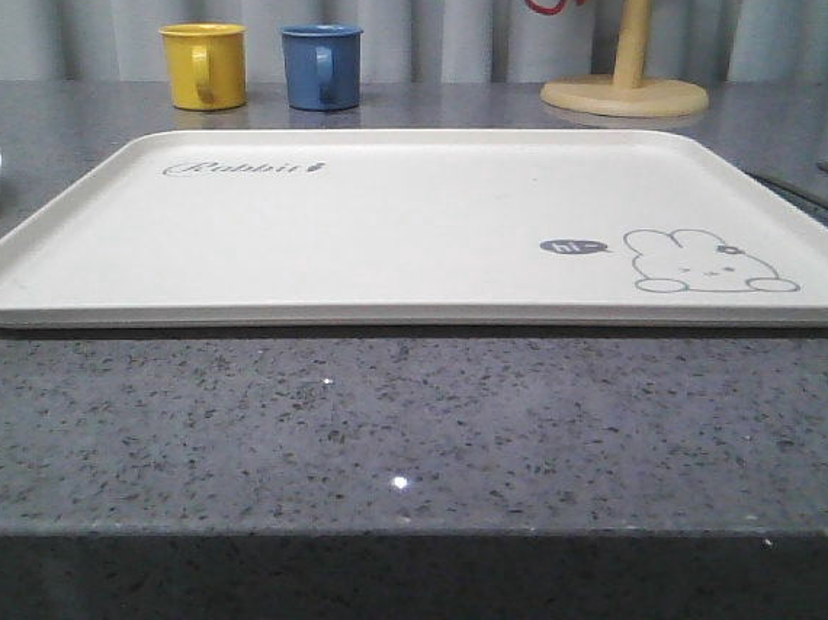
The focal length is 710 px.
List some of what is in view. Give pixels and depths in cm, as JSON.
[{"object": "yellow mug", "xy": [205, 61], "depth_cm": 60.6}, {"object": "wooden mug tree stand", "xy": [629, 93], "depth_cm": 66.1}, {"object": "blue mug", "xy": [323, 60], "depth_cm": 60.5}]
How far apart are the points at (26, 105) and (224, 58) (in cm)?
30.1
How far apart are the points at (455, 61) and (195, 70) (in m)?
0.285
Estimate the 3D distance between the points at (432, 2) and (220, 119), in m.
0.303
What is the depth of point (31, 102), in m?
0.781
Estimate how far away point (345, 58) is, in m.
0.624
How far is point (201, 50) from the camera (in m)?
0.608
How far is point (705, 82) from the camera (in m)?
0.821
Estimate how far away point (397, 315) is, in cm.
26.6
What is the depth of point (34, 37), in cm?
75.9
